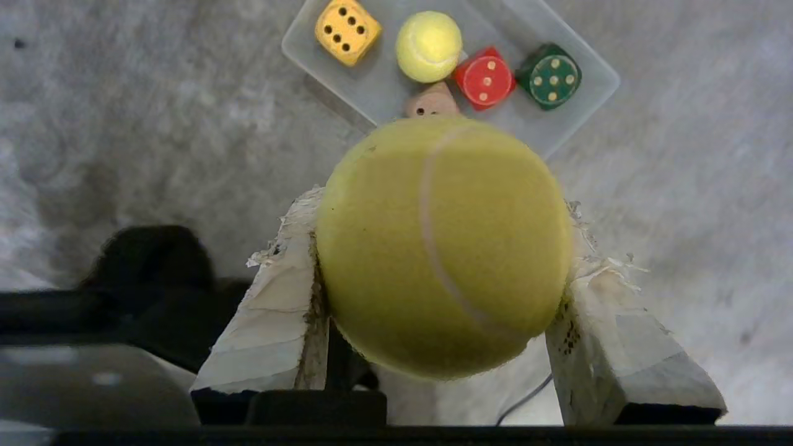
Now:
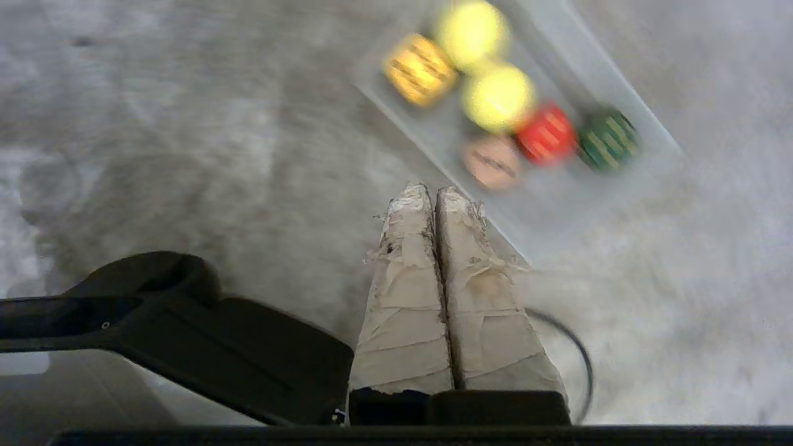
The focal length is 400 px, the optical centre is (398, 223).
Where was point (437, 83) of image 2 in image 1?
[364, 40]
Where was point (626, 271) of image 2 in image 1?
[591, 208]
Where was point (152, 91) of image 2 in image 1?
[99, 85]
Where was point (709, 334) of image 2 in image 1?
[684, 263]
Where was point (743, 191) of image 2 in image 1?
[703, 112]
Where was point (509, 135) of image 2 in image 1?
[448, 84]
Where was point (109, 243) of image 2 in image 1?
[93, 237]
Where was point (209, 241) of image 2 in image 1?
[183, 223]
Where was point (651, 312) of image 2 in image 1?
[622, 247]
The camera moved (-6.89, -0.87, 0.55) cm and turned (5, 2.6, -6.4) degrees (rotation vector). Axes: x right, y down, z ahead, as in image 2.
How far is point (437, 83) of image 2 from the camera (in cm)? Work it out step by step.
Match in image 1: (364, 40)
Lens distortion: small
With the camera's turn undone = (364, 40) rotated by (-5, -2.6, 6.4) degrees = (365, 77)
Disparity in x = 365 − 437 = -72 px
Pixels from centre = 365 − 398 = -33 px
Depth = (focal length × move right − pixels from centre × move ahead) / disparity = (400 × (-6.89) − (-33) × 0.55) / (-72) = (-2756 − (-18.15)) / (-72) = -2737.85 / (-72) = 38.0 cm
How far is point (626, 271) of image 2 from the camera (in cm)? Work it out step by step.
Match in image 1: (591, 208)
Lens distortion: small
With the camera's turn undone = (591, 208) rotated by (-5, -2.6, 6.4) degrees = (568, 263)
Disparity in x = 568 − 626 = -58 px
Pixels from centre = 568 − 398 = 170 px
Depth = (focal length × move right − pixels from centre × move ahead) / disparity = (400 × (-6.89) − 170 × 0.55) / (-58) = (-2756 − 93.5) / (-58) = -2849.5 / (-58) = 49.1 cm
